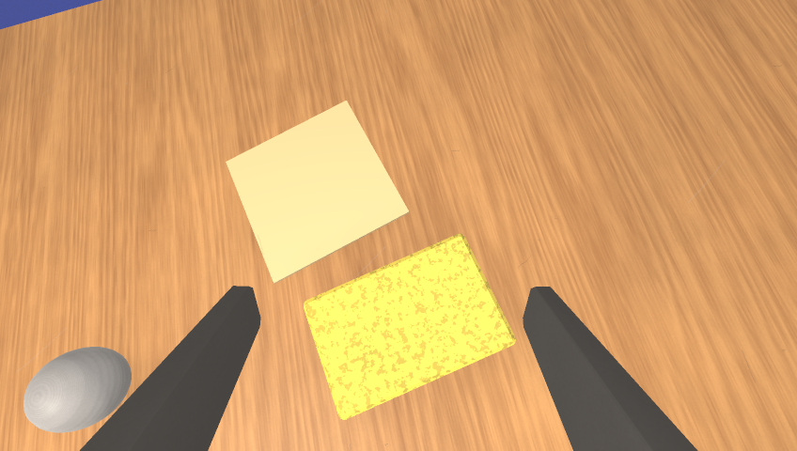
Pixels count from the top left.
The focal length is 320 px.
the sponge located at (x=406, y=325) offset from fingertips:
right by 0.006m, down by 0.046m and forward by 0.035m
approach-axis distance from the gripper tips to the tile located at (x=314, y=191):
0.117m
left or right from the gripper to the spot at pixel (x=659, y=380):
right
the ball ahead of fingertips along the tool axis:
0.026m
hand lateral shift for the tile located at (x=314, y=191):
left by 0.050m
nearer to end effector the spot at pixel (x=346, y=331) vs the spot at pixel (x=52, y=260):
the spot at pixel (x=346, y=331)
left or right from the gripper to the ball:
left
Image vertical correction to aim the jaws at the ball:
down
